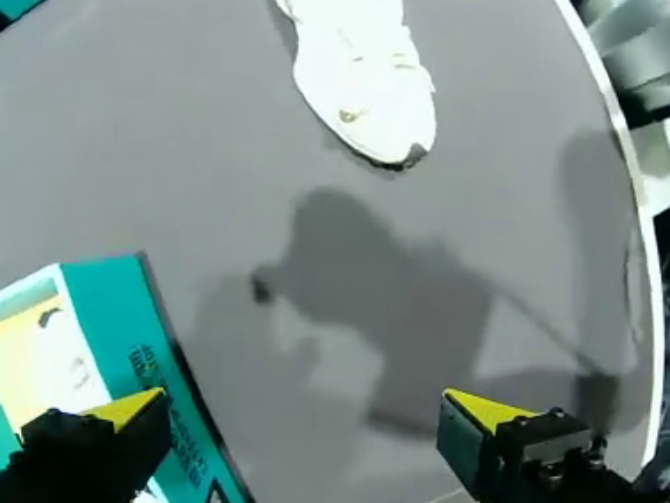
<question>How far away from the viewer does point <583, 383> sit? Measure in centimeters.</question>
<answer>It's about 40.1cm away.</answer>
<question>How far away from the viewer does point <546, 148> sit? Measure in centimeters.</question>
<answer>It's about 38.4cm away.</answer>
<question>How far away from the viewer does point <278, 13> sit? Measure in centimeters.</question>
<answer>It's about 34.6cm away.</answer>
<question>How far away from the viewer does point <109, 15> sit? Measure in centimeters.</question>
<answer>It's about 32.3cm away.</answer>
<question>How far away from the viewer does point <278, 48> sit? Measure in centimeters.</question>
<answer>It's about 34.8cm away.</answer>
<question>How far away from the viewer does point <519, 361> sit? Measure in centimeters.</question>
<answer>It's about 38.6cm away.</answer>
